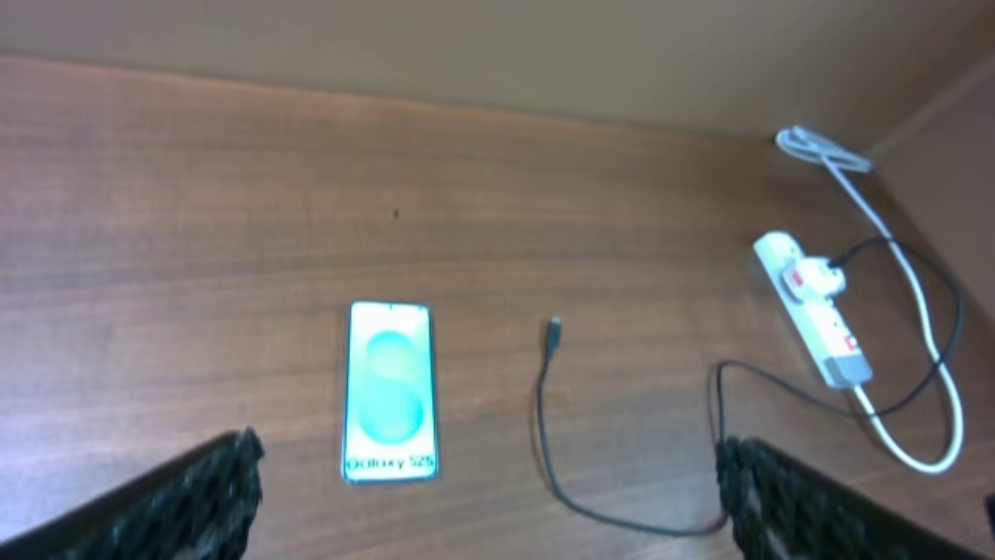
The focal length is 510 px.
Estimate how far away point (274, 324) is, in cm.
40.4
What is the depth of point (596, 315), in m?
0.52
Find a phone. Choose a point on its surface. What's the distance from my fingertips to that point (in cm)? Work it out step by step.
Where the fingertips would meet: pixel (493, 459), depth ≈ 9.5 cm
Phone: pixel (389, 428), depth ≈ 38.4 cm
Forward = object depth − fingertip depth = 38.4 − 9.5 = 28.9 cm
Right of the fingertips ≈ -8.2 cm
Down from the fingertips ≈ 7.8 cm
Total distance = √(forward² + right² + down²) = √(28.9² + (-8.2)² + 7.8²) = 31.0 cm
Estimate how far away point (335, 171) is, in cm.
50.4
